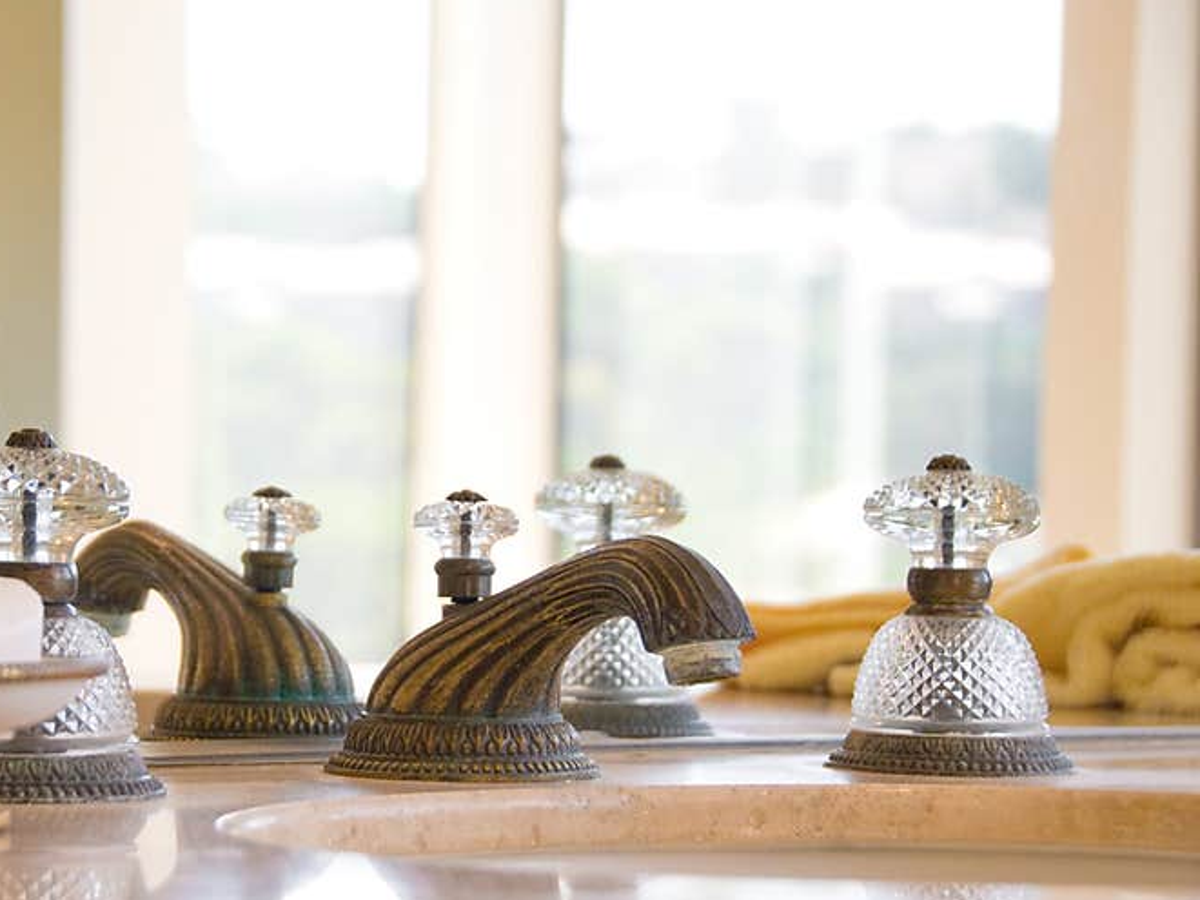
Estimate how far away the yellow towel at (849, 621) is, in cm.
146.3
